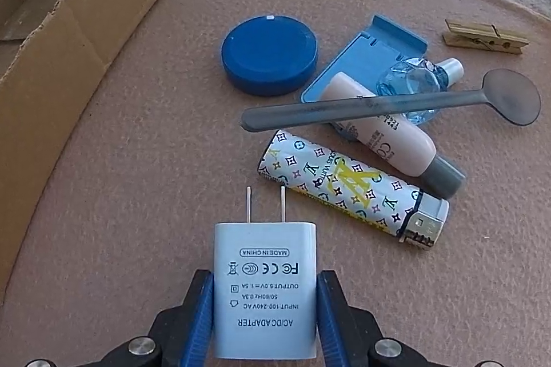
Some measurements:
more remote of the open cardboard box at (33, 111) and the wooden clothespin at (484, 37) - the wooden clothespin
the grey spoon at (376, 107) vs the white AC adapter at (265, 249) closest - the white AC adapter
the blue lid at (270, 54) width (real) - 49 mm
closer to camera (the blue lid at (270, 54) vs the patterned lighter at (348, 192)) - the patterned lighter
